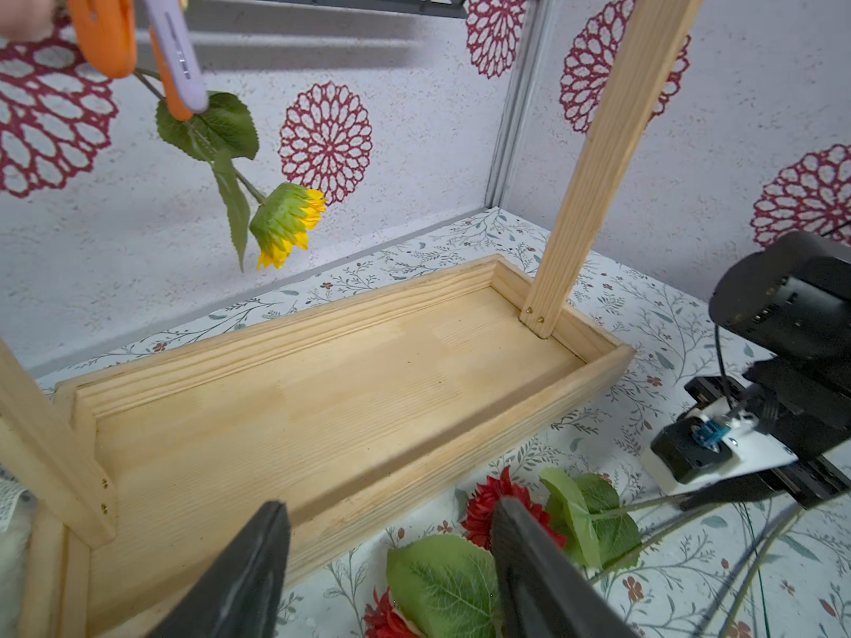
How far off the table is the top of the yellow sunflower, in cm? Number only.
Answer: 20.0
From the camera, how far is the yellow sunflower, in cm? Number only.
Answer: 30.8
